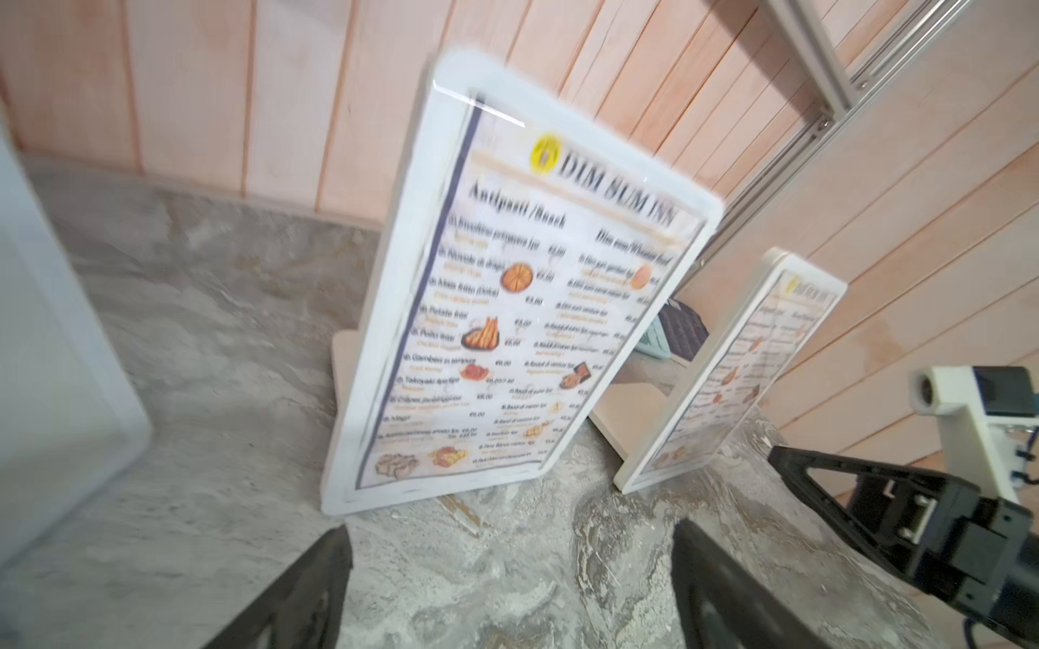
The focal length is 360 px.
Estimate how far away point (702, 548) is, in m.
0.080
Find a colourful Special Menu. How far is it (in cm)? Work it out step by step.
Pixel: (791, 309)
Edges: (667, 470), (811, 282)
Span in pixels = √((811 - 667)² + (470 - 282)²) = 237 px
True span ≈ 19.2 cm
Depth = focal length · true span / span in pixels = 360 · 19.2 / 237 = 29.2 cm
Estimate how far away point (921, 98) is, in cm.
53.1
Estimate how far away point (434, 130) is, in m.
0.112
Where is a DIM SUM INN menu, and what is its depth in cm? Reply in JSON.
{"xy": [557, 249], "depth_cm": 16.0}
